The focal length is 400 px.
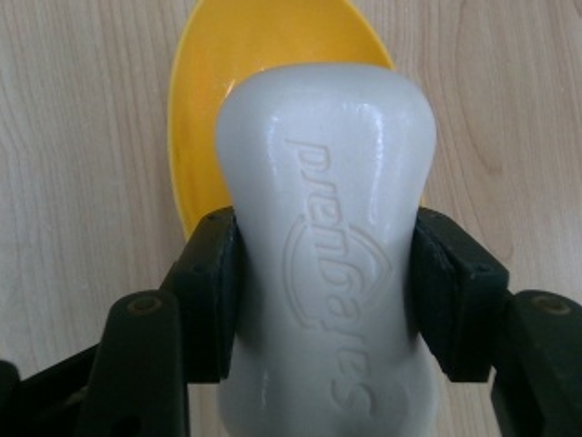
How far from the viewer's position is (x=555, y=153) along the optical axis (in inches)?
7.67

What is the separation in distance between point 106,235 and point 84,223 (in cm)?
1.0

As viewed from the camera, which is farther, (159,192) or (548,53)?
(548,53)

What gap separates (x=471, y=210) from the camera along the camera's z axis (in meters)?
0.187

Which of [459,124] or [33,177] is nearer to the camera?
[33,177]

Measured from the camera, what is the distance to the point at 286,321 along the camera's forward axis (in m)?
0.070

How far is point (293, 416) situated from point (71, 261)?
0.427 ft

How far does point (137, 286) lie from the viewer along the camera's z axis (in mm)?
165

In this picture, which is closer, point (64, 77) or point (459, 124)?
point (64, 77)

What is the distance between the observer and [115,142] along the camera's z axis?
0.543ft

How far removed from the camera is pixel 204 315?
66mm

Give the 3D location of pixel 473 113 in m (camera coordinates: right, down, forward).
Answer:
(0.088, -0.050, 0.190)

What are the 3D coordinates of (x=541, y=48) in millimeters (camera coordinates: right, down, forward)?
(124, -85, 195)

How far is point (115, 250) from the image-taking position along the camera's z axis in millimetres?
164

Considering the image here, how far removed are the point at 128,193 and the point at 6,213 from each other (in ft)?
0.158

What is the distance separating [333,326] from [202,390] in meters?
0.116

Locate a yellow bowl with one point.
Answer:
[215,101]

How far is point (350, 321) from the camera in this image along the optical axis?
69 millimetres

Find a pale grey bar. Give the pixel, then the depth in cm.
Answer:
(328, 246), 6.9 cm
